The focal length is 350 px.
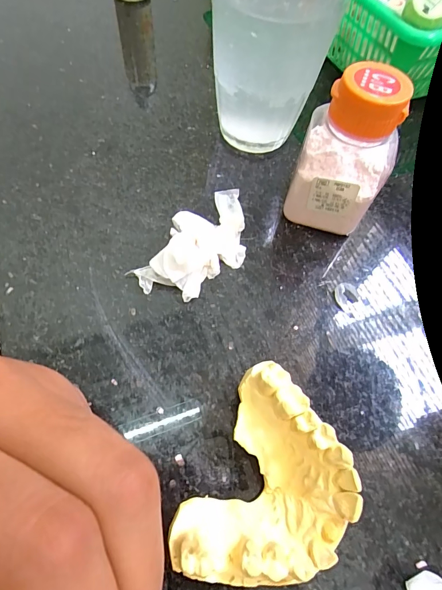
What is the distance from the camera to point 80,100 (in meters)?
0.232

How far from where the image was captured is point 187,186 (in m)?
0.202

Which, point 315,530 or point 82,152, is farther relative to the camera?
point 82,152

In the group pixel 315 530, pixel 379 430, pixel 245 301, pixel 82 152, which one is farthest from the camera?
pixel 82 152

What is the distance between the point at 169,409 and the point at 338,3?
0.187 metres

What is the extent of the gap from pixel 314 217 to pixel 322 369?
80mm

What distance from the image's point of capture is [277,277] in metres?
0.178

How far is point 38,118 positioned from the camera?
221mm

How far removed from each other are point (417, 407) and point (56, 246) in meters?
0.187

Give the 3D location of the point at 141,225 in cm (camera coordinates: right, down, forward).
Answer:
(-4.3, -3.7, 18.7)

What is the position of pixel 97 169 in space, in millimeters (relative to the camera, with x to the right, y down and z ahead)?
(-73, -74, 205)

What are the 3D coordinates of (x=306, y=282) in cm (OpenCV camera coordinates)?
(4.4, -0.6, 17.7)

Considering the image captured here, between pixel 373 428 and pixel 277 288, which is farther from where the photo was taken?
pixel 277 288

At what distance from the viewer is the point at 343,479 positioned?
0.379 ft

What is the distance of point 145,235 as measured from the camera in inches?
7.25

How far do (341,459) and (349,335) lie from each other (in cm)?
6.5

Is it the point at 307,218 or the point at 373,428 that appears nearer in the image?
the point at 373,428

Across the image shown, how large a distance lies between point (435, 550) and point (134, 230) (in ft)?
0.618

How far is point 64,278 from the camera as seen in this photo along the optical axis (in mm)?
169

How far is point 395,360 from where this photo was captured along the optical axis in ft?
0.528

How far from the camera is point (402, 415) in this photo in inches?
5.87

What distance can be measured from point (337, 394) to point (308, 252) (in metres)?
0.075

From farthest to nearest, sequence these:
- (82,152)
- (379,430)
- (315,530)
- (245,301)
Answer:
(82,152) > (245,301) > (379,430) > (315,530)
